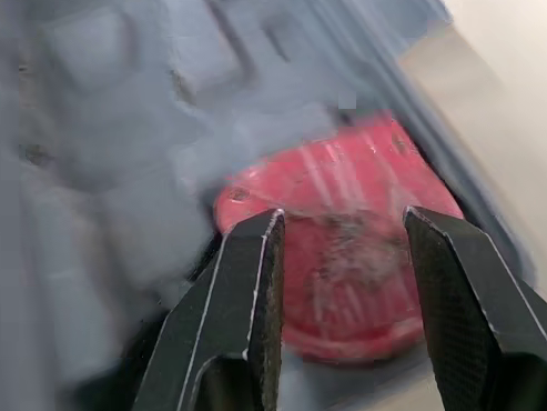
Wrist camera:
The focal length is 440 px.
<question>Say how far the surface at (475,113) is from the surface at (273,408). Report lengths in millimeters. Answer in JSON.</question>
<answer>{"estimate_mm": 108}</answer>
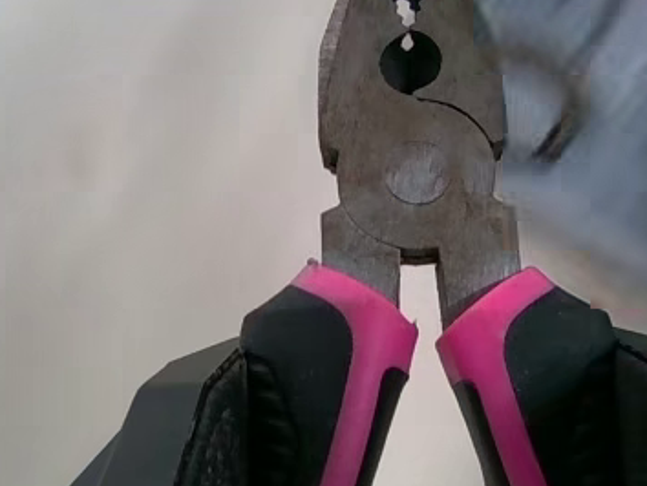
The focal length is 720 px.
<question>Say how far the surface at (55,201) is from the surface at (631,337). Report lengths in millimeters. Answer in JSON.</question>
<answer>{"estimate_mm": 166}</answer>
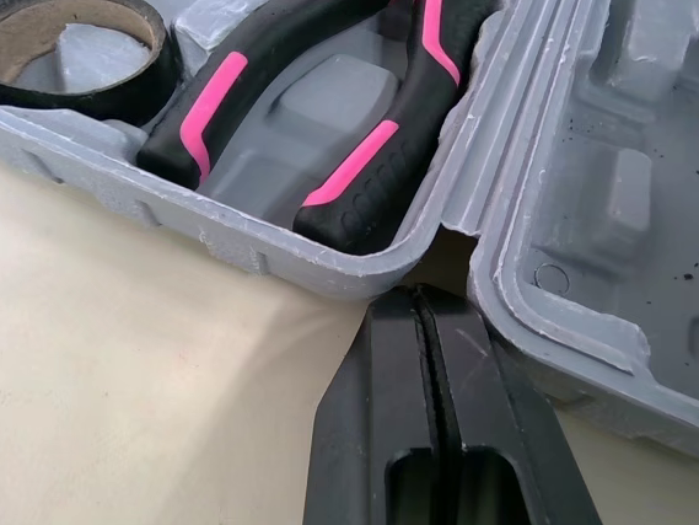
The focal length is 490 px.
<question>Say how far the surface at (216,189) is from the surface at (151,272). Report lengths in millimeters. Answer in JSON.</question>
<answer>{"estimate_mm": 22}</answer>
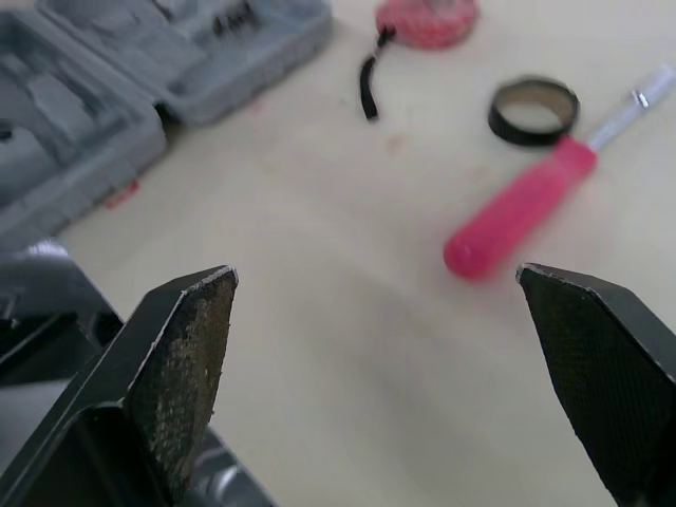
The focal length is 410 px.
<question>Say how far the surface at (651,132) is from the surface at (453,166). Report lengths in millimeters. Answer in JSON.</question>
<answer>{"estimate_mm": 98}</answer>
